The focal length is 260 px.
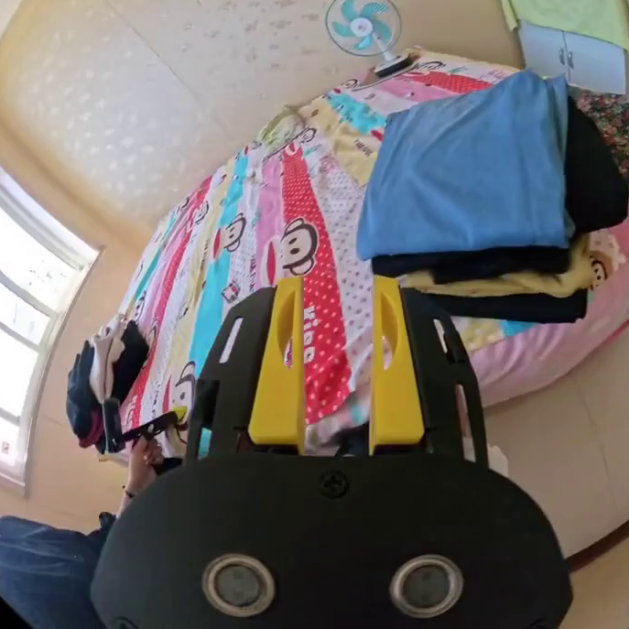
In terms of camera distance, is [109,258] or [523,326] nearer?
[523,326]

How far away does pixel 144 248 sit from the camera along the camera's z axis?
6.241ft

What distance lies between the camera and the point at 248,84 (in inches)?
43.07

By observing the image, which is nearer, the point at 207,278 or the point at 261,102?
the point at 207,278

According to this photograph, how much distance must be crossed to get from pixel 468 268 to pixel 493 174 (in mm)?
111

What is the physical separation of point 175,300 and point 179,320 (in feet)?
0.454

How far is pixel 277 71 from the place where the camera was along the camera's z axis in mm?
1051

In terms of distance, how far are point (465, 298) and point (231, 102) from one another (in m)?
1.677

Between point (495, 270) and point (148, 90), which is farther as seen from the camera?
point (148, 90)

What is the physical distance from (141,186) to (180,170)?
14.13 inches

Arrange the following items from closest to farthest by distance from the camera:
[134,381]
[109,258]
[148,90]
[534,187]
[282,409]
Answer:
[282,409] → [534,187] → [134,381] → [148,90] → [109,258]

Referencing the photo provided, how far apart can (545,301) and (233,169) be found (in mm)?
1521

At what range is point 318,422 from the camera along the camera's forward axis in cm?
36.0

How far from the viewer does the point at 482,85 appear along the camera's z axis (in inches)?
18.32

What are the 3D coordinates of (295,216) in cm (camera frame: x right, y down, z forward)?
(-5.4, -25.9, 65.6)

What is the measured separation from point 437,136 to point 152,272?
53.67 inches

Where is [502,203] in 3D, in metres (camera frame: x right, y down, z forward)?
(0.184, -0.105, 0.195)

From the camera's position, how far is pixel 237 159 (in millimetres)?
1351

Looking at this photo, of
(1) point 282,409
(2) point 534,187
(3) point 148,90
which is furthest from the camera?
(3) point 148,90

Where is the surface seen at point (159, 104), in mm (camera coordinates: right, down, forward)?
(-995, -1243, 1094)

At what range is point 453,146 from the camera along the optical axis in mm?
259

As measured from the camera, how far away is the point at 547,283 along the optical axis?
0.614 feet

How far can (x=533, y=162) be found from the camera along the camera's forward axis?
178 millimetres
